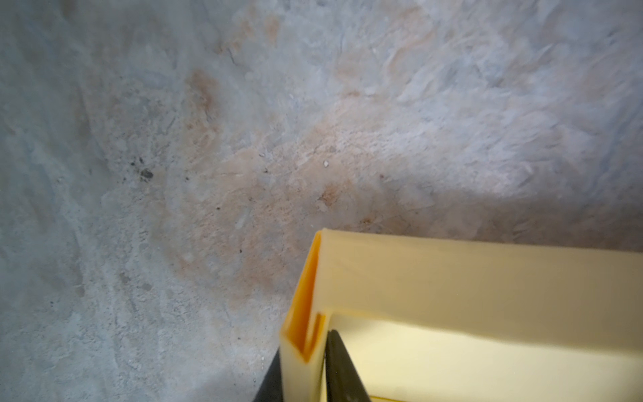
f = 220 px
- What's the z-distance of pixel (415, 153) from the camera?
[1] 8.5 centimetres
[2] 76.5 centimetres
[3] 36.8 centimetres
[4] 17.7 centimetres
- [1] 8.5 centimetres
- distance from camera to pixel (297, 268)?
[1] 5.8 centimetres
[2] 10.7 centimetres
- [2] 10.7 centimetres
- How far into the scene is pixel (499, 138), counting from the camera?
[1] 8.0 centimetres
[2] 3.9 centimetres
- [1] 8.0 centimetres
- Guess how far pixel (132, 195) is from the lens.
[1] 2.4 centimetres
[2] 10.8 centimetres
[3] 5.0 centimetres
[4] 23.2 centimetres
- [2] 10.8 centimetres
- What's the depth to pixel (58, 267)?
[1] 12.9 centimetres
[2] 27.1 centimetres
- [1] 12.9 centimetres
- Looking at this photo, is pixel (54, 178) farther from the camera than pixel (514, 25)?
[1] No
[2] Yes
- [2] Yes
